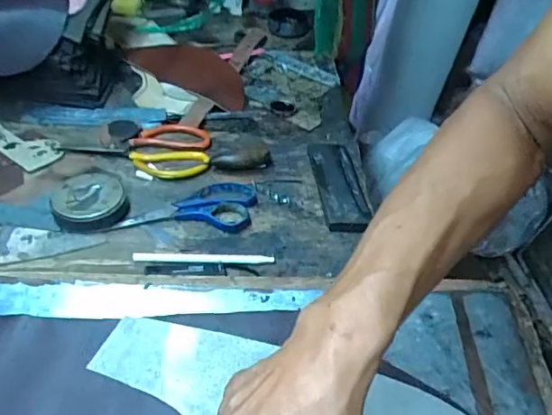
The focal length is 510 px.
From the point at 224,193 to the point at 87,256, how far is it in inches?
6.53

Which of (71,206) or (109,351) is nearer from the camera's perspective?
(109,351)

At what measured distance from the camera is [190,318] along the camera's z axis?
44.8 centimetres

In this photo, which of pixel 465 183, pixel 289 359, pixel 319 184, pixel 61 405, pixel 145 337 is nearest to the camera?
pixel 289 359

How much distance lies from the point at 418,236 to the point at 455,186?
4.6 centimetres

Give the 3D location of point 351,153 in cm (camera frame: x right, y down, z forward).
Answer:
(10.0, -7.1, 68.1)

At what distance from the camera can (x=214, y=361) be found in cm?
41.8

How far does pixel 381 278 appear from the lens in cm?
30.2

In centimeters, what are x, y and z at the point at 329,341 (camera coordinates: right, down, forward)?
(3.0, 7.5, 28.5)

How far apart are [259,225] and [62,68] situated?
369 mm

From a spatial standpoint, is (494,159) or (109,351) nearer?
(494,159)

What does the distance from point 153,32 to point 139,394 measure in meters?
0.682

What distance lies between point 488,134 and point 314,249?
24.7 cm

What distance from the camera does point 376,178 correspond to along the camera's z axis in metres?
1.109

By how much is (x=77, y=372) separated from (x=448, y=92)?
5.730 feet

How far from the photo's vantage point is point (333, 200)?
1.972 feet

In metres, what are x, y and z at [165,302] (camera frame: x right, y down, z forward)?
(-0.100, 0.086, 0.463)

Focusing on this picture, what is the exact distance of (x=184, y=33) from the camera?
3.005 ft

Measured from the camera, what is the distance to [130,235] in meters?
0.549

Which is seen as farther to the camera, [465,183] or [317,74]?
[317,74]

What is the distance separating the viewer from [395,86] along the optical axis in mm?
1798

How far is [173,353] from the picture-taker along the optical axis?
0.422m

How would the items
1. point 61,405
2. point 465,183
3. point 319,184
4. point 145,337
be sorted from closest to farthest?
point 465,183 < point 61,405 < point 145,337 < point 319,184
